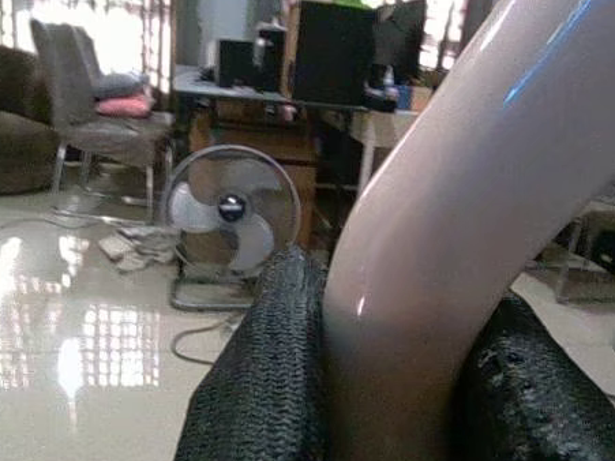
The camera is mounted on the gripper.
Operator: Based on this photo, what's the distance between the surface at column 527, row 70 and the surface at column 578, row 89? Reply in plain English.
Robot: Measured in 3D, the distance from the surface at column 527, row 70 to the surface at column 578, row 89 is 6 mm.
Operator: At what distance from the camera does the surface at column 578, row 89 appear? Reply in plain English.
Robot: From the viewpoint of this photo, the surface at column 578, row 89 is 61 mm away.
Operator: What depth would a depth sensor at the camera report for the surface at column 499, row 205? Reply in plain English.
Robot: The surface at column 499, row 205 appears at a camera distance of 64 mm.
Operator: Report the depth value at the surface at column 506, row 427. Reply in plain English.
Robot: The distance between the lens and the surface at column 506, row 427 is 60 mm.
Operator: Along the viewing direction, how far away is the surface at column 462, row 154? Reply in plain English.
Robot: By my estimate, the surface at column 462, row 154 is 65 mm from the camera.
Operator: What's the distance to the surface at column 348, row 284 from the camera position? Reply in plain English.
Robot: The depth of the surface at column 348, row 284 is 72 mm.
